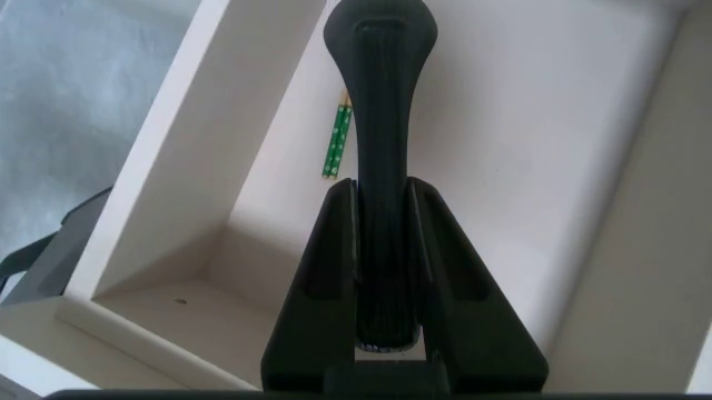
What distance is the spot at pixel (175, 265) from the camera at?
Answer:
12.5 inches
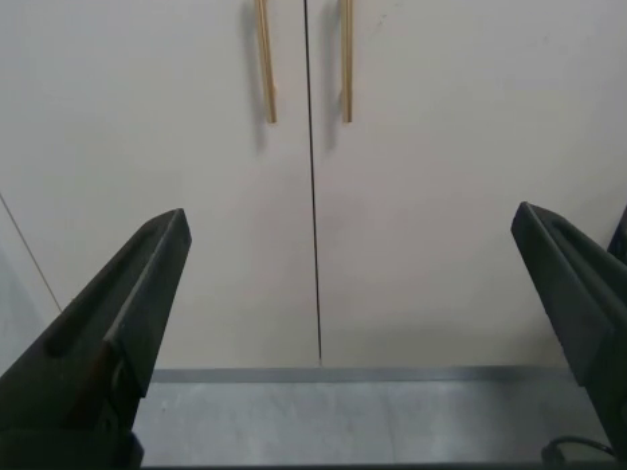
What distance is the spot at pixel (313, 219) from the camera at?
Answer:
22.6 inches
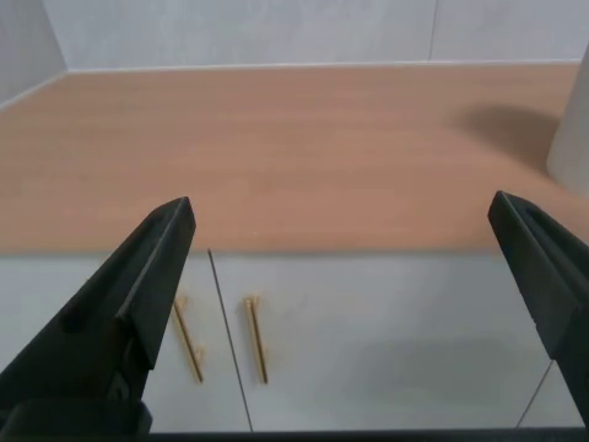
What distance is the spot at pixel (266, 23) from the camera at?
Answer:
32.0 inches
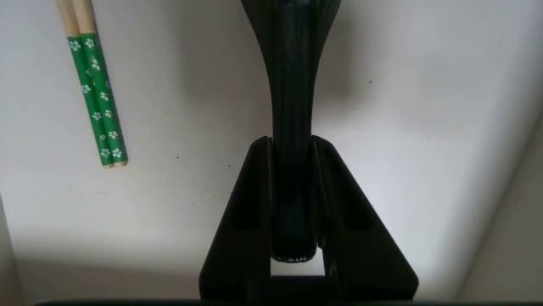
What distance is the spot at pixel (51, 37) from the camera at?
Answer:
6.0 inches
